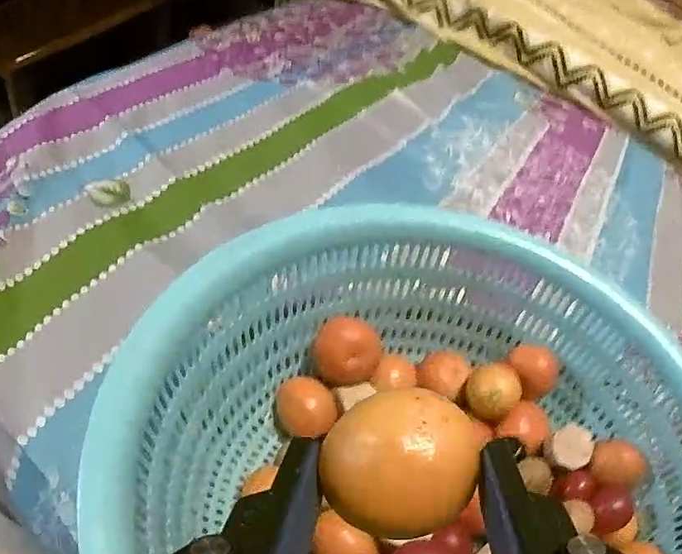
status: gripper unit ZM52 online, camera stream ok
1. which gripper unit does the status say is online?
unit ZM52
2. Compute the depth of the round pale-blue perforated plastic basket @ (143, 436) in camera coordinates. Give it in inches. Roughly is fine.
8
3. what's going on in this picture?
a gripper is holding a round orange fruit-like item over a light blue plastic basket of mostly orange and red round things, on a striped cloth.
4. For this image, determine the depth of the surface at (478, 249). Give it in inches. Roughly is fine.
13
5. At what distance from the camera does the surface at (391, 513) appear, in inches? Roughly is fine.
4
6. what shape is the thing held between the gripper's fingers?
it's roundish, like a slightly squashed ball.
